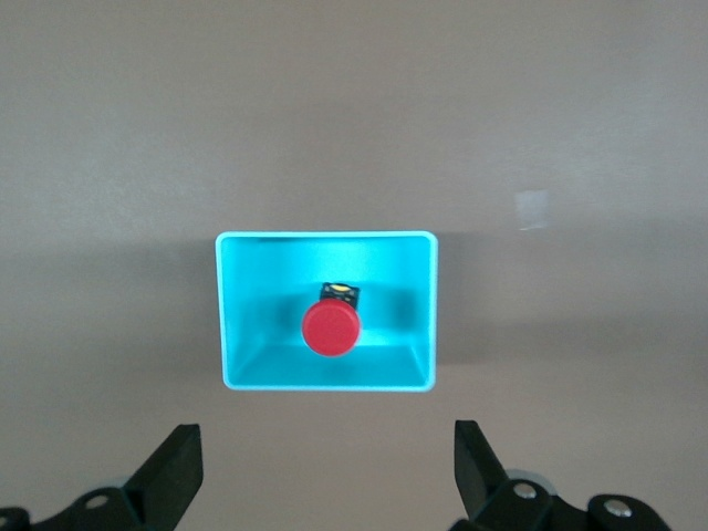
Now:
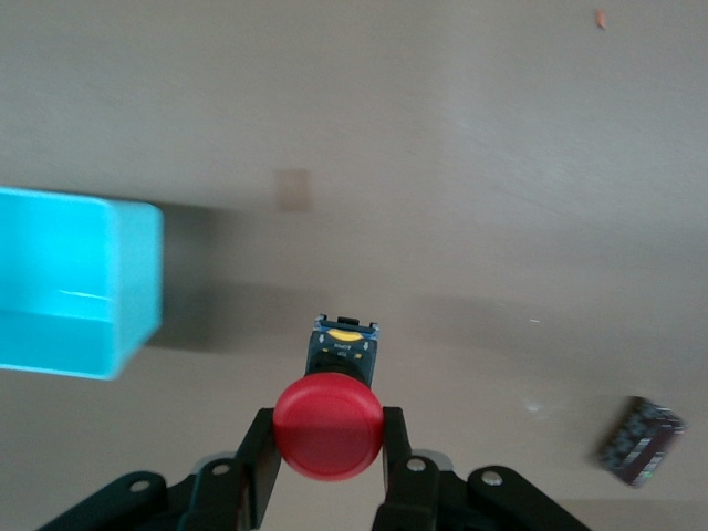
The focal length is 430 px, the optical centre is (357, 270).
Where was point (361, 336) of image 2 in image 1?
moved
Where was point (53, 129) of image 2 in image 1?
[317, 180]
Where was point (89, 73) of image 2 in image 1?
[348, 128]
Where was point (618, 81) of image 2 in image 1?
out of view
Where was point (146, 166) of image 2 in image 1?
[399, 202]
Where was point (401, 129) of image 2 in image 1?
[624, 145]
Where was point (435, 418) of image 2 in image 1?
[670, 404]
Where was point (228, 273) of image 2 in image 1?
[474, 290]
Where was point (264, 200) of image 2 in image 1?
[506, 221]
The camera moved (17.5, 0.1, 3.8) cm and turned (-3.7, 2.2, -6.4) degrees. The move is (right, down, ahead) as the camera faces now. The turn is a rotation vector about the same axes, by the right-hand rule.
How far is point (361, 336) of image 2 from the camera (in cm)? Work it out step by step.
Same point in image 1: it moved, so can't triangulate
Depth ≈ 18.5 cm
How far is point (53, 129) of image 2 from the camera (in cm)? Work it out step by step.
Same point in image 1: (317, 180)
Lens distortion: small
Corrected for the turn = (317, 180) rotated by (3.7, -2.2, 6.4) degrees = (312, 145)
Shift in x = 312 − 53 = 259 px
Pixels from centre = 312 − 357 = -45 px
Depth = (focal length × move right − pixels from centre × move ahead) ÷ shift = (430 × 17.5 − (-45) × 3.8) ÷ 259 = (7525 − (-171)) ÷ 259 = 7696 ÷ 259 = 29.7 cm
